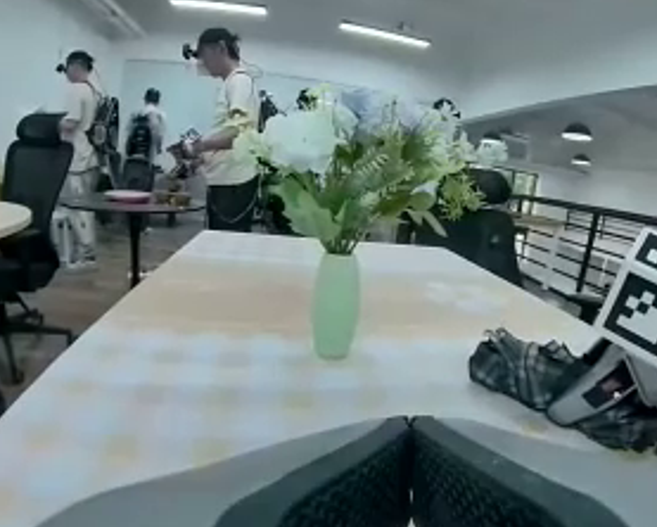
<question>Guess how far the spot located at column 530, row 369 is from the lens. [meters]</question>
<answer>0.33 metres.</answer>
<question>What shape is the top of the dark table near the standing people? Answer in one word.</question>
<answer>Round</answer>
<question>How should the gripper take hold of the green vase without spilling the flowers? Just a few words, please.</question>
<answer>Gently around its body, keeping it upright</answer>
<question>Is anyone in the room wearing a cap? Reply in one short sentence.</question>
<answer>Yes, someone in the background is wearing a dark cap.</answer>
